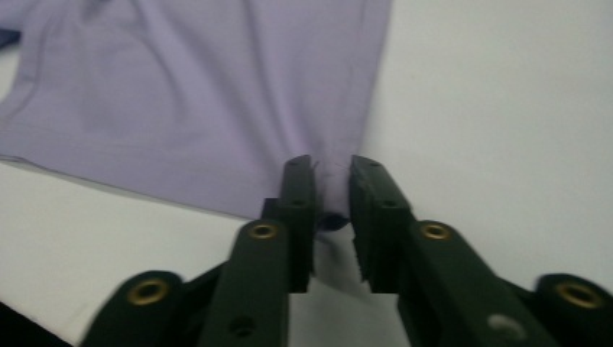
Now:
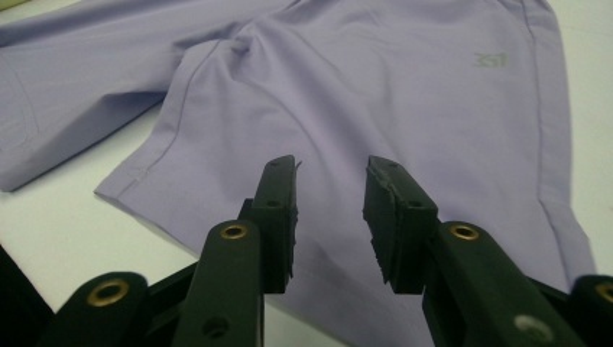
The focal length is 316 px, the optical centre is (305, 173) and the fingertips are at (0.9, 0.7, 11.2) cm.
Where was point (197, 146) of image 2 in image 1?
[59, 91]
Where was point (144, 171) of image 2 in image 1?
[6, 121]
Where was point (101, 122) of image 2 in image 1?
out of view
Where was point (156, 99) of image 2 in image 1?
[8, 36]
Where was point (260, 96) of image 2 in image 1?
[115, 34]
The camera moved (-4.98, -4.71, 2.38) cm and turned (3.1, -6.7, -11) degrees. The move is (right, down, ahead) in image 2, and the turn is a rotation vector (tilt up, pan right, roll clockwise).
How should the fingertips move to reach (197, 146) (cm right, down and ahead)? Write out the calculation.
Match in image 1: (59, 91)
Lens distortion: small
Corrected for the turn = (59, 91) rotated by (-3.1, 6.7, 11) degrees = (133, 76)
Parallax in y = 76 - 146 = -70 px
Pixels from centre = 76 - 173 = -97 px
Depth = (focal length * move down - pixels from centre * move ahead) / parallax = (316 * (-4.71) - (-97) * 2.38) / (-70) = (-1488.36 - (-230.86)) / (-70) = -1257.5 / (-70) = 18.0 cm
Right of the camera = (x - centre x) * depth / focal length = (197 - 305) * 18.0 / 316 = -6.2 cm
Down from the camera = (y - centre y) * depth / focal length = (146 - 173) * 18.0 / 316 = -1.5 cm
From the fingertips = (right, down, depth) - fingertips = (-6.2, -1.5, 18.0) - (0.9, 0.7, 11.2) = (-7.1, -2.2, 6.8) cm
Is that point where the fingertips would close? no
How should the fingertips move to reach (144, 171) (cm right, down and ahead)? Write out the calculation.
Match in image 1: (6, 121)
Lens distortion: small
Corrected for the turn = (6, 121) rotated by (-3.1, 6.7, 11) degrees = (84, 95)
Parallax in y = 95 - 171 = -76 px
Pixels from centre = 95 - 173 = -78 px
Depth = (focal length * move down - pixels from centre * move ahead) / parallax = (316 * (-4.71) - (-78) * 2.38) / (-76) = (-1488.36 - (-185.64)) / (-76) = -1302.72 / (-76) = 17.1 cm
Right of the camera = (x - centre x) * depth / focal length = (144 - 305) * 17.1 / 316 = -8.7 cm
Down from the camera = (y - centre y) * depth / focal length = (171 - 173) * 17.1 / 316 = -0.1 cm
From the fingertips = (right, down, depth) - fingertips = (-8.7, -0.1, 17.1) - (0.9, 0.7, 11.2) = (-9.6, -0.8, 5.9) cm
Is that point where the fingertips would close? no
